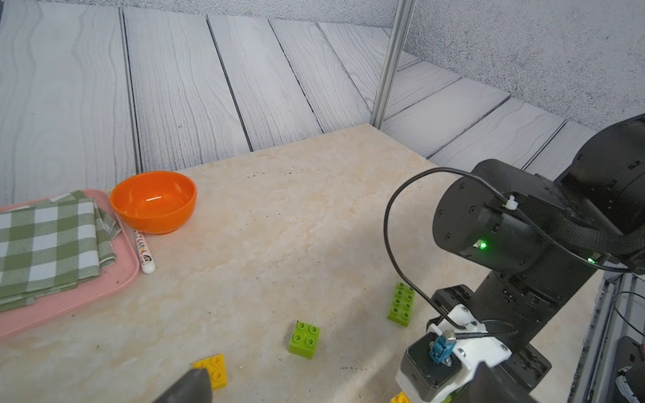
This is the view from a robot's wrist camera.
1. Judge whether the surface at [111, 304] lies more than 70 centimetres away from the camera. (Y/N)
N
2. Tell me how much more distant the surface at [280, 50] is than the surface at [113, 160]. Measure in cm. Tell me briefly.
Close to 11.5 centimetres.
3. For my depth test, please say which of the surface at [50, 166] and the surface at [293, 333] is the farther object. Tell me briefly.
The surface at [50, 166], it's more distant.
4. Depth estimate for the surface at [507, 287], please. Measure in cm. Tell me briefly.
That's 21.3 centimetres.
